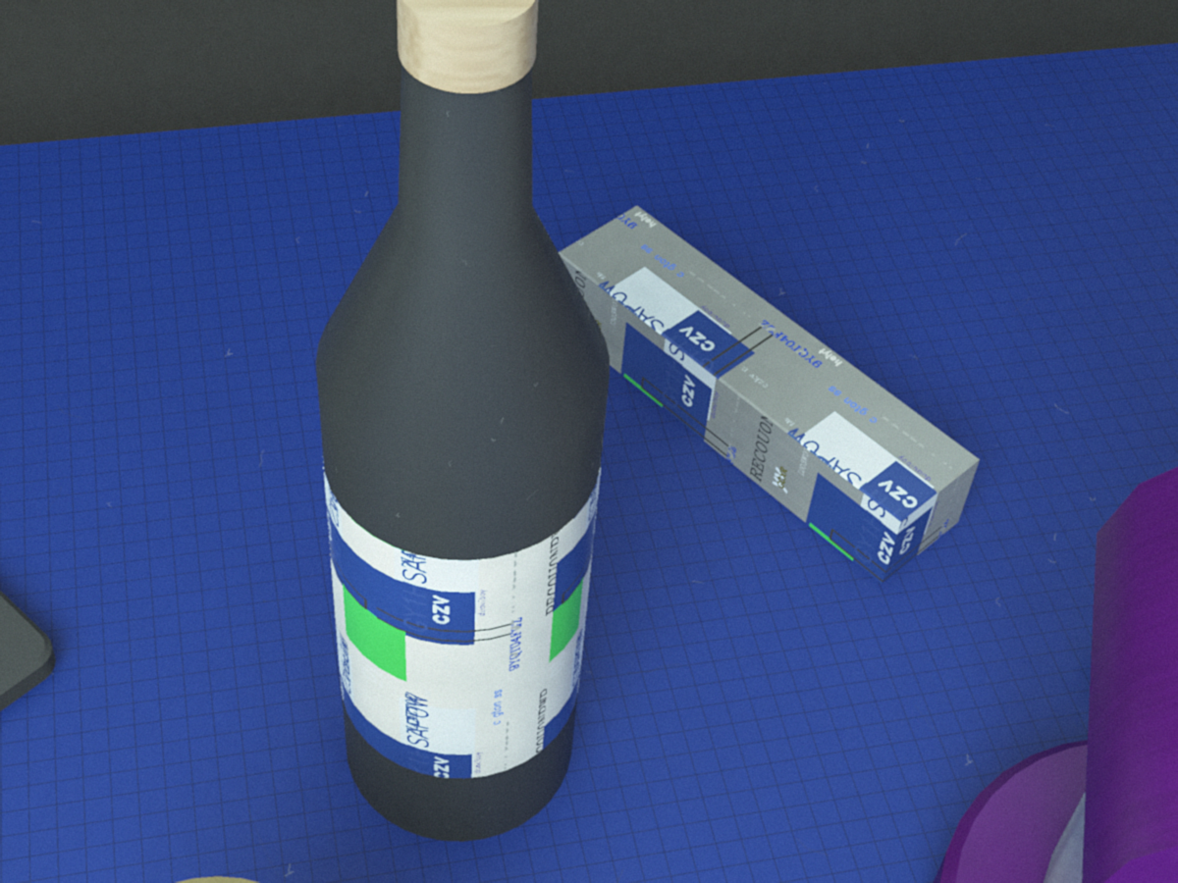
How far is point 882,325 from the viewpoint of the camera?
0.750 meters

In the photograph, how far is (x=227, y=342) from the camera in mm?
721

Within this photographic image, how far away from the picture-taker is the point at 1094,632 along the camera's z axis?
1.571 feet

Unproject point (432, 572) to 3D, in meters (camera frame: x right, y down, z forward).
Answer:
(-0.041, 0.034, 0.474)

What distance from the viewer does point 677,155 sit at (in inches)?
32.02

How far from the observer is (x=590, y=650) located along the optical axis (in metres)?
0.634

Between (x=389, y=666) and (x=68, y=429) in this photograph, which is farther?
(x=68, y=429)

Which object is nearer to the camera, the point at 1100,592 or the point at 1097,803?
the point at 1097,803

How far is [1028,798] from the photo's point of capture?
565 millimetres

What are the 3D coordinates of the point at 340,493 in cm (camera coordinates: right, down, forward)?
(-6.5, 1.4, 47.4)

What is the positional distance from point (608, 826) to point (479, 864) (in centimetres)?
4.4

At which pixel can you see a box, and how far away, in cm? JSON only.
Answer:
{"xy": [771, 395], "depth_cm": 66.7}

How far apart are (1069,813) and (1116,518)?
0.119 meters

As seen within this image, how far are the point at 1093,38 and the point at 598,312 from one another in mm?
474

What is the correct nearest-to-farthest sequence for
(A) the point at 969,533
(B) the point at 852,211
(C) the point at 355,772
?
(C) the point at 355,772 → (A) the point at 969,533 → (B) the point at 852,211

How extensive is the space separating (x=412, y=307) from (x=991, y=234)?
1.407 ft

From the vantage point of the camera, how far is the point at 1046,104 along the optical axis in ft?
2.802

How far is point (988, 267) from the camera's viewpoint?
77.7 centimetres
